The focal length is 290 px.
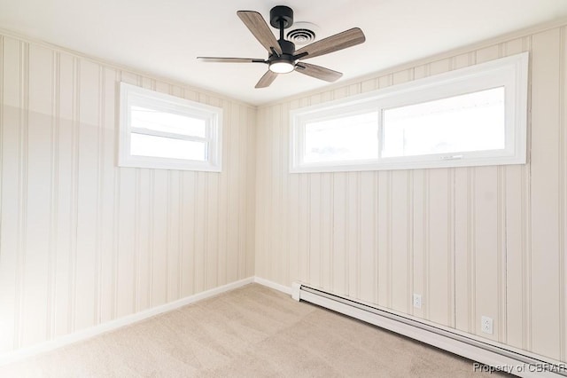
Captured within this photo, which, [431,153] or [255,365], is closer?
[255,365]

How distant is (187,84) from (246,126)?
98 cm

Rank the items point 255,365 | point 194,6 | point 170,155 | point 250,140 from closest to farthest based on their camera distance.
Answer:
1. point 194,6
2. point 255,365
3. point 170,155
4. point 250,140

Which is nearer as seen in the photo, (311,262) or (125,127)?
(125,127)

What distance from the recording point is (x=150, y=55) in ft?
8.28

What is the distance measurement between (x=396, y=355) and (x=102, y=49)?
11.3 ft

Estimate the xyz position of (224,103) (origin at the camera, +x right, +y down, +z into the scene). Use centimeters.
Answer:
(-74, -108, 367)

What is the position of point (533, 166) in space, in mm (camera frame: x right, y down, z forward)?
(1791, -162, 2078)

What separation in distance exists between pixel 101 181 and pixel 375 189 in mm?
2577

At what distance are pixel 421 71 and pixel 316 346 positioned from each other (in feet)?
8.40

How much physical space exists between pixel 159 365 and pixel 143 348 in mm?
310

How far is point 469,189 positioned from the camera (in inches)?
92.3

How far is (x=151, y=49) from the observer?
241 centimetres

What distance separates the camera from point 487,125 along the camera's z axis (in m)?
2.32

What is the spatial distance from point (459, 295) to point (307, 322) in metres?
1.37

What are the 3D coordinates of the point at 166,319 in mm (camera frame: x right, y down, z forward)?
(-1163, 1304, 2898)

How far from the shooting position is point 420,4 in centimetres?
182

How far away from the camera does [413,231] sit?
8.63 ft

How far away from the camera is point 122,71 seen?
2760mm

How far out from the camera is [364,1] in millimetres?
1792

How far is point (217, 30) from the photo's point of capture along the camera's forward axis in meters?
2.12

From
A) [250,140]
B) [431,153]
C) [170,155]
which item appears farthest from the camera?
[250,140]
